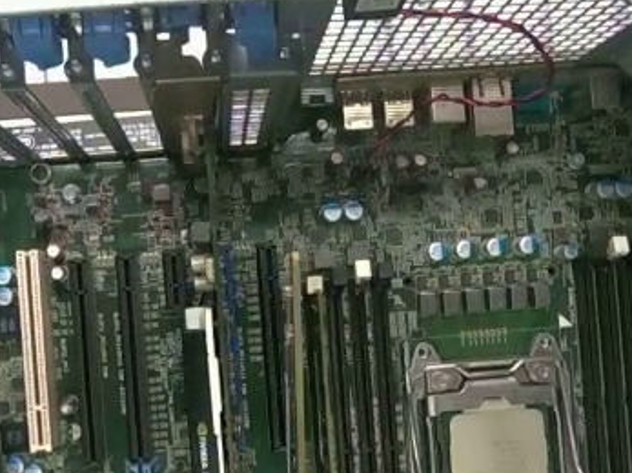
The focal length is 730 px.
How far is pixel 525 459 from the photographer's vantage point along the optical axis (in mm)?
322

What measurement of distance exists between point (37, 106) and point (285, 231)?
0.419ft

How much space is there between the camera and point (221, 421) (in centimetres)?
24.8

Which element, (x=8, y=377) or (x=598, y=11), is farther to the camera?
(x=8, y=377)

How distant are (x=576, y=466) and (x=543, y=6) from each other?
20.0 centimetres

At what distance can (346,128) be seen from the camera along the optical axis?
31.8 cm

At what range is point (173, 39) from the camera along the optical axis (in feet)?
0.703

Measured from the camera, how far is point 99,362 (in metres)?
0.307

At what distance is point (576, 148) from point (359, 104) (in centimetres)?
10.6

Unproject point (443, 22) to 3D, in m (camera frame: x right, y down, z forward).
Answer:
(0.042, -0.071, 0.250)

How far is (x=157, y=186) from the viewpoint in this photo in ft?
1.042

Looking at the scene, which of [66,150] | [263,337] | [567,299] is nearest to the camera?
[66,150]

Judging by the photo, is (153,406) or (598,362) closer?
(153,406)

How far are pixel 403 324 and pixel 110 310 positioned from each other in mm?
131

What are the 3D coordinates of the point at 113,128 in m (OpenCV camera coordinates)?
(-0.075, -0.040, 0.266)

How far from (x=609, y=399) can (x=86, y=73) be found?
0.868 ft

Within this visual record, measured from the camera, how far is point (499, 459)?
32.0 cm

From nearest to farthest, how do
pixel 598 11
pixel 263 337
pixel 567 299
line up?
1. pixel 598 11
2. pixel 263 337
3. pixel 567 299

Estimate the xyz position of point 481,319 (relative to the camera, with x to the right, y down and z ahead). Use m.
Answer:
(0.074, 0.038, 0.332)

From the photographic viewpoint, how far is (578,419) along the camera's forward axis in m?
0.334

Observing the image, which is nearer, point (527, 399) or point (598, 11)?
point (598, 11)

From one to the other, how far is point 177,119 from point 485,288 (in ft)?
0.525

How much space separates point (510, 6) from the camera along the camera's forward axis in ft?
0.793
